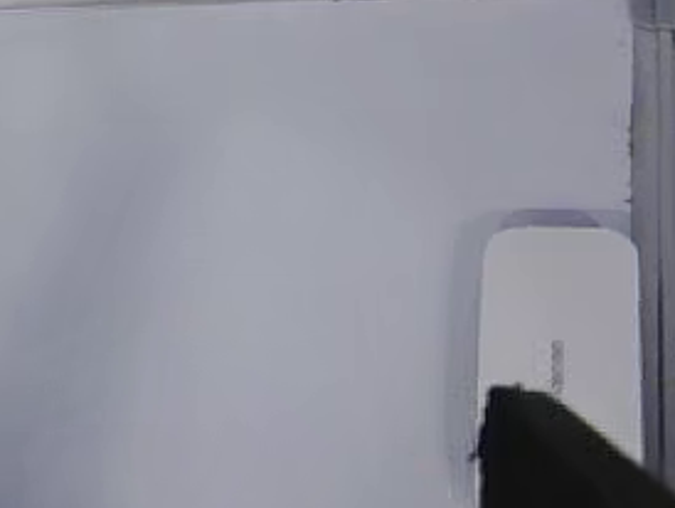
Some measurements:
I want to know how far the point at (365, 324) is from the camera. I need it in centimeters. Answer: 55.4
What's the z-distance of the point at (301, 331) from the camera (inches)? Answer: 21.9
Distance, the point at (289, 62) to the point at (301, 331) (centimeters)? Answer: 15.0
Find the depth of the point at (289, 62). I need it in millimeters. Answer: 623
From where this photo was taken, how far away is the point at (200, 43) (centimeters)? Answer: 63.9
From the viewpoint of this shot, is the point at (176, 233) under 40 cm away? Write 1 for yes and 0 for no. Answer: 0
